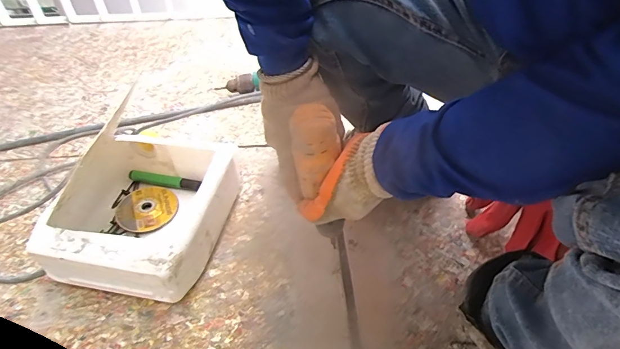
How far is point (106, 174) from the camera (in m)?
0.519
